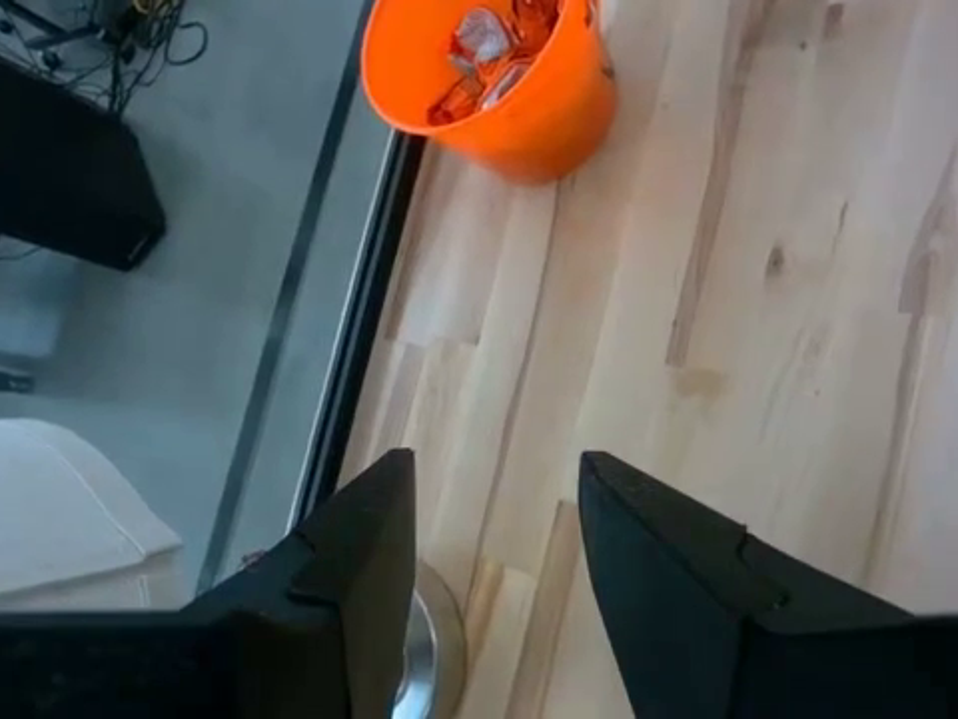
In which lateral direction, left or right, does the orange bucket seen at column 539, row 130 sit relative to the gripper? right
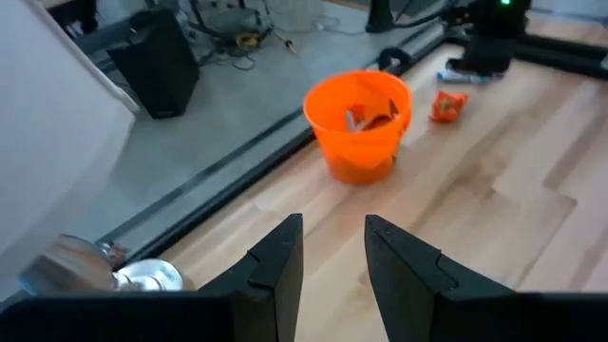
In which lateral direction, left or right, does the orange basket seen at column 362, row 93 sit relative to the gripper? right
